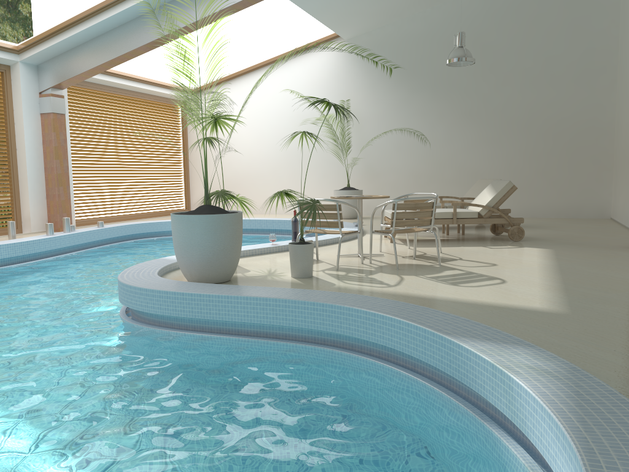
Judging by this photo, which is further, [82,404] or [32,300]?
[32,300]

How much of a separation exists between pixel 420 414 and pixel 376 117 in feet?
35.0

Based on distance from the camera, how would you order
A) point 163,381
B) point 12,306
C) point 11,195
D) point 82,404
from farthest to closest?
point 11,195 → point 12,306 → point 163,381 → point 82,404

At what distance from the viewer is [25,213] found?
9959 millimetres

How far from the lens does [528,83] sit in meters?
11.5

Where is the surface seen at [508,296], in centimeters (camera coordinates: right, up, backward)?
(153, -48, -429)

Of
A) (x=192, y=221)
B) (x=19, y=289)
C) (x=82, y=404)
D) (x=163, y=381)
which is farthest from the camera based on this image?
(x=19, y=289)

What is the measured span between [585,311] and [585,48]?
9.18 meters

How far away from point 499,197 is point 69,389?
625cm

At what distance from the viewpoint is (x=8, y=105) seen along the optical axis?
9.70 m

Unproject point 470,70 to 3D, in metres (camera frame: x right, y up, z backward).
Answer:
(3.41, 3.60, -11.90)

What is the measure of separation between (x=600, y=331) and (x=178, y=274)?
3.82 metres

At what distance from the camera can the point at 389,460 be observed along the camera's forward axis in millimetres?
2352

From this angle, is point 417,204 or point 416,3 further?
point 416,3

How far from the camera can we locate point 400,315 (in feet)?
11.3

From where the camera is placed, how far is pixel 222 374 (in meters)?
3.41

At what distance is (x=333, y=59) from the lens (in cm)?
1301

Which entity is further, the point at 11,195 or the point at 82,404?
the point at 11,195

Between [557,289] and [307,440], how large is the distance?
291 cm

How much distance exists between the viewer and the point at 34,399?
3.06m

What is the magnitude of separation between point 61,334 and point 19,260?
14.6 ft

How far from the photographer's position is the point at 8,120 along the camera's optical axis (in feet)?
31.9

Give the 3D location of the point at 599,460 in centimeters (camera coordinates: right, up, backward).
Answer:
(88, -69, -168)
